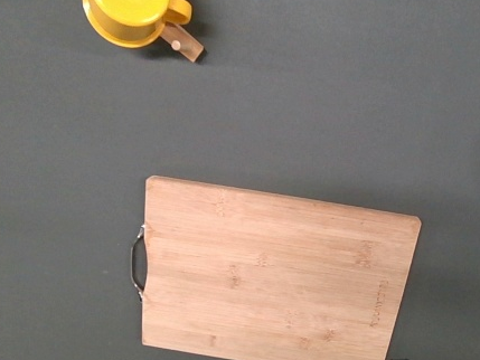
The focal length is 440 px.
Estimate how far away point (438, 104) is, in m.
0.479
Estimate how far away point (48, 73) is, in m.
0.490
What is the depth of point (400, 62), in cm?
46.7
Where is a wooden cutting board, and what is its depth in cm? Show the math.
Pixel: (266, 278)
Endpoints: (148, 260), (400, 300)
Size in the image = √((400 − 148)² + (300 − 260)²) = 255 px
Real size ≈ 32.3 cm
Distance from the camera = focal length × real size ÷ size in the image = 440 × 32.3 ÷ 255 = 55.7 cm
